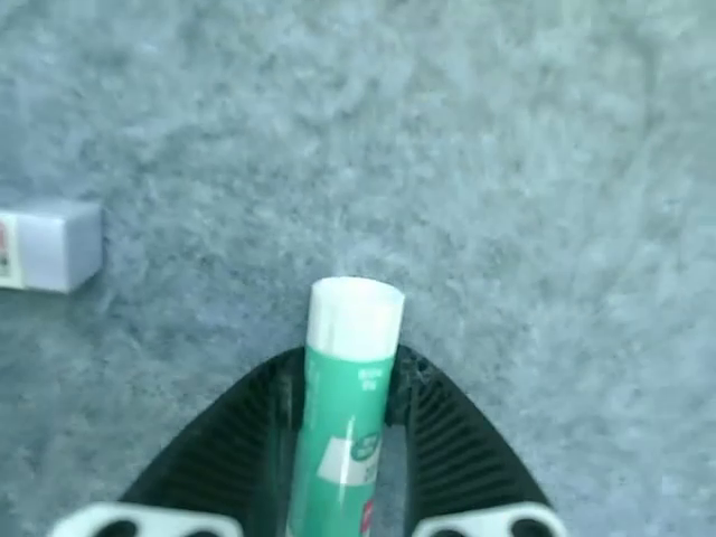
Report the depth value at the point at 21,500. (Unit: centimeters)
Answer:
Close to 14 cm.
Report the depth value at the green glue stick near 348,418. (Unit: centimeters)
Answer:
Close to 11 cm.
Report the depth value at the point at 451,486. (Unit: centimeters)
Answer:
Close to 8 cm.
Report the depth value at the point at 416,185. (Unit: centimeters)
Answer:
Close to 11 cm.
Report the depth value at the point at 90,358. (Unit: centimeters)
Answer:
Close to 12 cm.
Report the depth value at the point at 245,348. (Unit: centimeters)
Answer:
Close to 12 cm.
